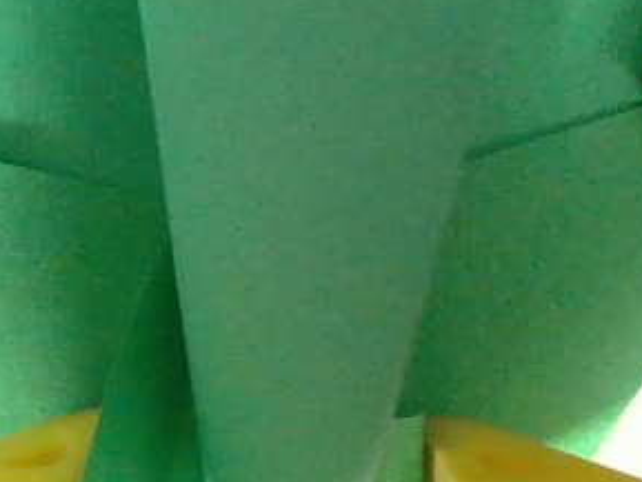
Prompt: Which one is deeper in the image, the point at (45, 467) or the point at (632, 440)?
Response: The point at (632, 440)

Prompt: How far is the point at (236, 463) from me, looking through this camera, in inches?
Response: 3.0 inches

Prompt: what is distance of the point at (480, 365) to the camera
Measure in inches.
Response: 3.8 inches

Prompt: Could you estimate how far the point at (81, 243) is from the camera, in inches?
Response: 3.3 inches

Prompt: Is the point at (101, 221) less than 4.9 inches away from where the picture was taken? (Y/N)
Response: Y

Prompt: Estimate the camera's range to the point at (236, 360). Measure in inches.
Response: 2.8 inches

